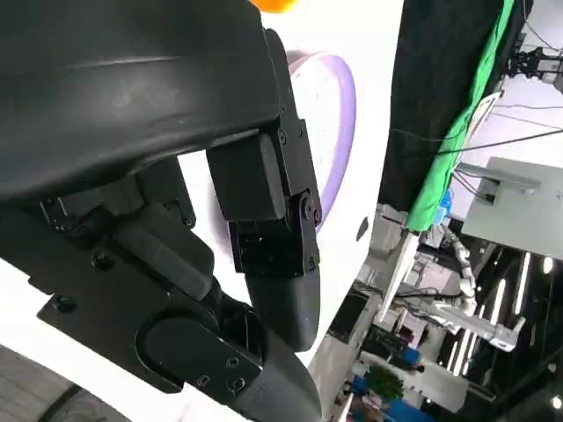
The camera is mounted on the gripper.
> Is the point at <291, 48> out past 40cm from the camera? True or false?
false
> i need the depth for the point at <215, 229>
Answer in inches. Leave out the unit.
10.6
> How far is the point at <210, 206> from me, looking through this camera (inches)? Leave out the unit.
9.9
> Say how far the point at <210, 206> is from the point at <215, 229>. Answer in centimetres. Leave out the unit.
2.6
